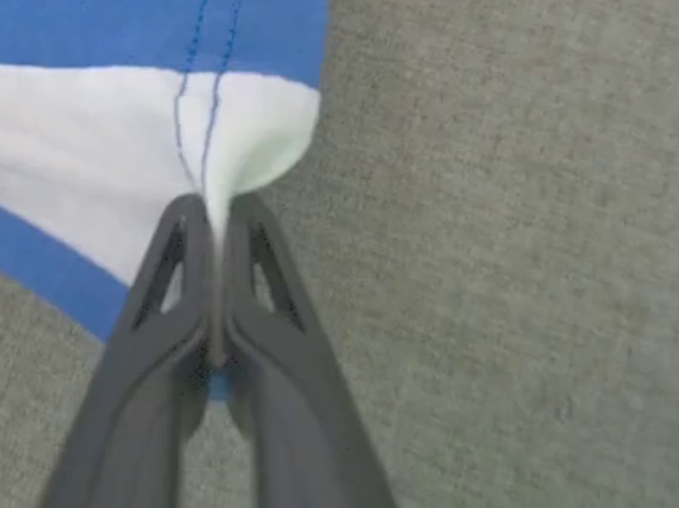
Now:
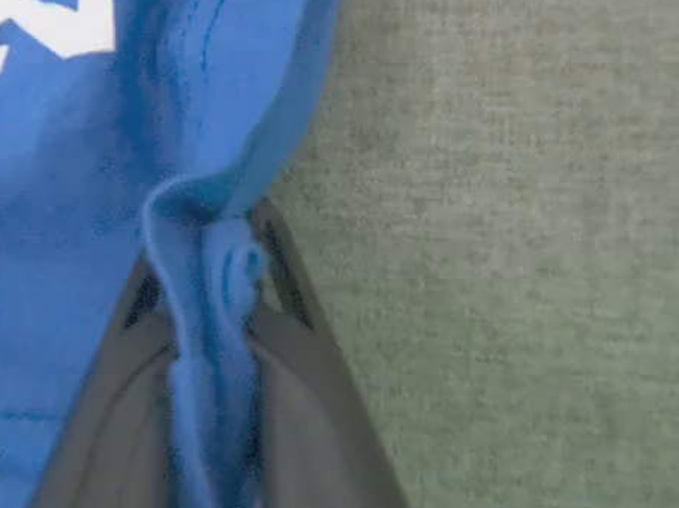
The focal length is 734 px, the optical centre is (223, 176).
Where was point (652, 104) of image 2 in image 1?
[392, 308]
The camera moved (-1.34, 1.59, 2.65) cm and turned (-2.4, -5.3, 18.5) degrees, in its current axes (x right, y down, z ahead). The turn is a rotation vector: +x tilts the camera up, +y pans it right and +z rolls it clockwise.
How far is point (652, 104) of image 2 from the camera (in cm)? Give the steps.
Match in image 1: (392, 308)
Lens distortion: small
Without the rotation = (392, 308) rotated by (2.4, 5.3, -18.5) degrees = (492, 208)
Parallax in x = 492 − 652 = -160 px
Pixels from centre = 492 − 223 = 269 px
Depth = (focal length × move right − pixels from centre × move ahead) ÷ parallax = (734 × (-1.34) − 269 × 2.65) ÷ (-160) = (-983.56 − 712.85) ÷ (-160) = -1696.41 ÷ (-160) = 10.6 cm
